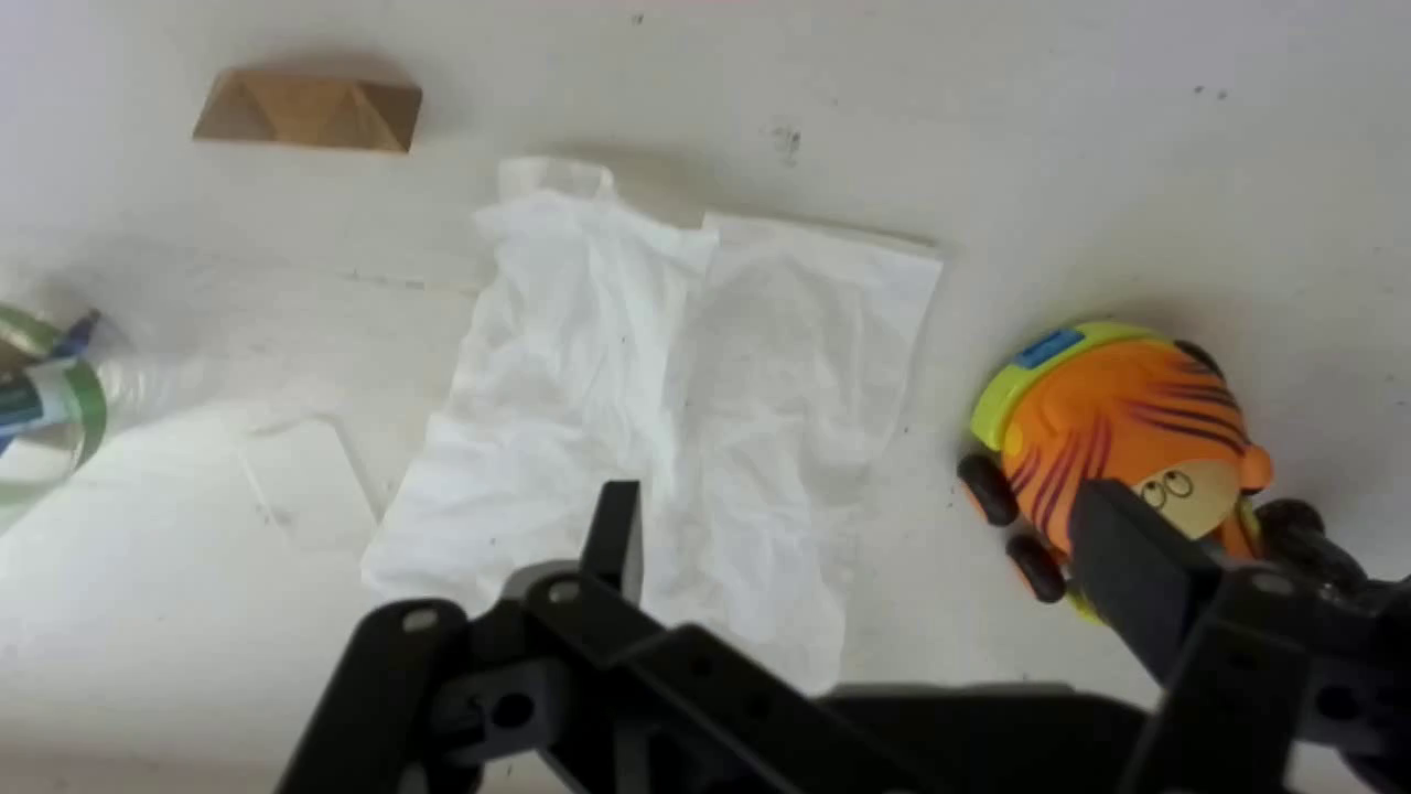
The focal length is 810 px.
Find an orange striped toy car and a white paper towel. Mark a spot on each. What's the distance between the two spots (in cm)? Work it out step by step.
Orange striped toy car: pixel (1113, 408), depth ~ 26.6 cm
White paper towel: pixel (663, 419), depth ~ 30.9 cm
Difference across the image ~ 15.1 cm
Depth difference = 30.9 - 26.6 = 4.3 cm
Total distance = sqrt(difference across the image**2 + depth difference**2) = sqrt(15.1**2 + 4.3**2) = 15.7 cm
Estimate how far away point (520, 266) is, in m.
0.29
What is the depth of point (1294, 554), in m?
0.33
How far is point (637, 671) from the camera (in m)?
0.09
